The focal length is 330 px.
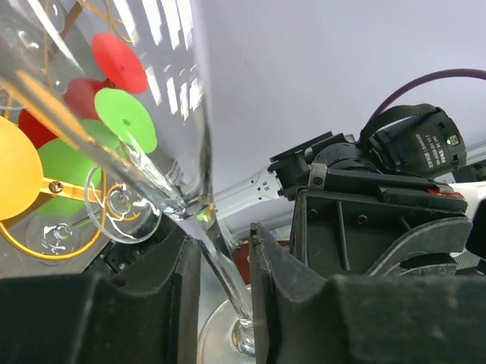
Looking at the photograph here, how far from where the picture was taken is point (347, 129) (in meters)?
0.799

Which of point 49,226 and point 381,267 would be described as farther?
point 49,226

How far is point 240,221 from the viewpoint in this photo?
3.344 feet

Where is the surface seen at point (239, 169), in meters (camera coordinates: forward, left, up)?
(0.925, 0.010, 0.037)

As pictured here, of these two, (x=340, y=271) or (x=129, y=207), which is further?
(x=129, y=207)

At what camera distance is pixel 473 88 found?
66.2 centimetres

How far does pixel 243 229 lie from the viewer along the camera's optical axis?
1029 mm

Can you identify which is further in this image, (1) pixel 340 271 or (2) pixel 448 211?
(2) pixel 448 211

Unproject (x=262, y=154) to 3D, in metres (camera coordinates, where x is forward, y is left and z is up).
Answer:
(0.885, -0.051, 0.074)

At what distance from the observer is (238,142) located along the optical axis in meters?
0.885

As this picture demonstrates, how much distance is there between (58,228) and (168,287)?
32.5 centimetres

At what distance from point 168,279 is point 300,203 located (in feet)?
0.442

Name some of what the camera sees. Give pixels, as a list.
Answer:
- stem [220,254]

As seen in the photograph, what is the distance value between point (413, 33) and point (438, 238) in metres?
0.623

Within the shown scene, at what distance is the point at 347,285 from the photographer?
0.037m

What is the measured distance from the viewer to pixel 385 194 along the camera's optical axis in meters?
0.201

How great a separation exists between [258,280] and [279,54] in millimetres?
726

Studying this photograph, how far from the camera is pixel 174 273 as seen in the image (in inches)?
3.15
